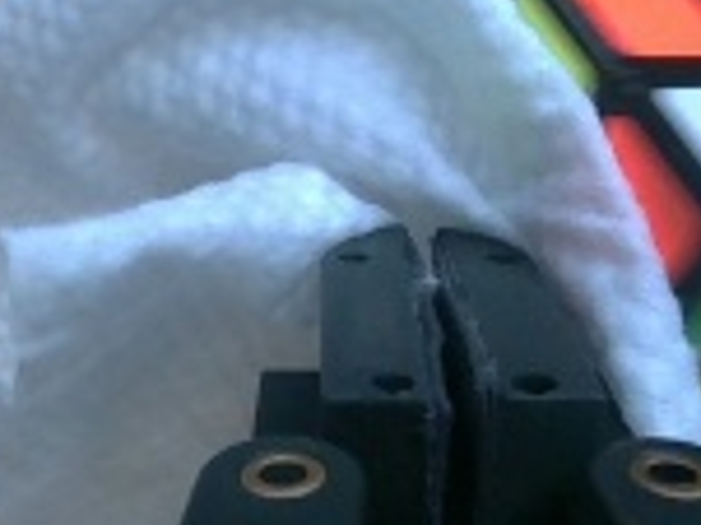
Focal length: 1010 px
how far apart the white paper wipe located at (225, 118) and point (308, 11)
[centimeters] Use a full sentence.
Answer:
Taking depth into account, the white paper wipe located at (225, 118) and point (308, 11) are 1.3 cm apart.
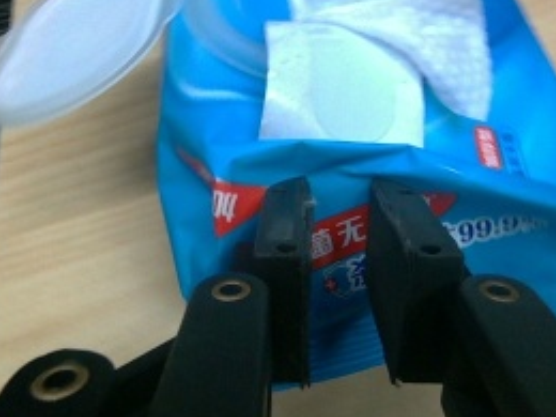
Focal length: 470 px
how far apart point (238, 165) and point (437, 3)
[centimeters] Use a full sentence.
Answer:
Taking depth into account, point (238, 165) and point (437, 3) are 10.5 cm apart.
